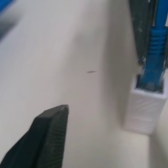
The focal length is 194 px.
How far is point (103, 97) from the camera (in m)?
0.145
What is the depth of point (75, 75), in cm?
15.9
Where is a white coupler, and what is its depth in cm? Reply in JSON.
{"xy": [146, 106], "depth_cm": 10.9}
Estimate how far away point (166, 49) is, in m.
0.094
